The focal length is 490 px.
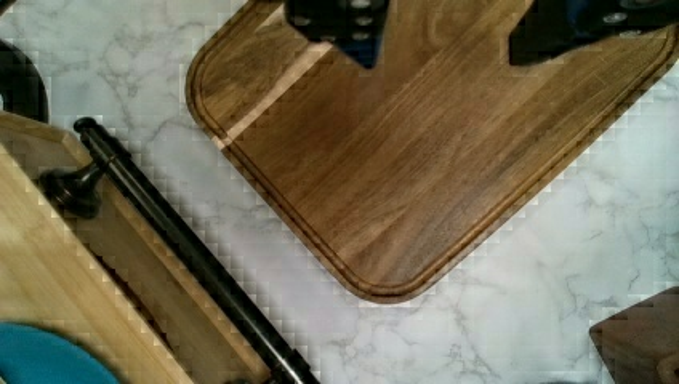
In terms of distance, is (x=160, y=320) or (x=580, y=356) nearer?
(x=160, y=320)

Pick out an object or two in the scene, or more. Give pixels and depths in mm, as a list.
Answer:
- cutting board [417, 151]: 441 mm

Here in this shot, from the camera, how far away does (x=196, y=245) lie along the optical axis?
385mm

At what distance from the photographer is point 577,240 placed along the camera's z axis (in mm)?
438

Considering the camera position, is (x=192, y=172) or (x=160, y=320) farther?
(x=192, y=172)

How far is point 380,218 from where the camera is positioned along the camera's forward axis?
44.0 cm

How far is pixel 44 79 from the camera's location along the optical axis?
1.661ft

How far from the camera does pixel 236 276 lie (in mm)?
466

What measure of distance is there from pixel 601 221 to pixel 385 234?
19.1cm

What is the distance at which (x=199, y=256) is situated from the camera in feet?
1.25

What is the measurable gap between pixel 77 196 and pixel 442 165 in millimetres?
301

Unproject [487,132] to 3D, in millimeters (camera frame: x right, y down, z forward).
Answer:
(123, -48, 434)

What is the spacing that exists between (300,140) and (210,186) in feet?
0.33

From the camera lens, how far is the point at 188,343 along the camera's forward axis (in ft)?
1.24

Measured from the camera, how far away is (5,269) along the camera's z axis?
35.4cm

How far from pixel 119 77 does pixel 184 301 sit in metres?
0.24

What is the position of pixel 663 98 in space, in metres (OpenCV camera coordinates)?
(0.280, -0.078, 0.437)

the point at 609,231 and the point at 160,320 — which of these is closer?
the point at 160,320
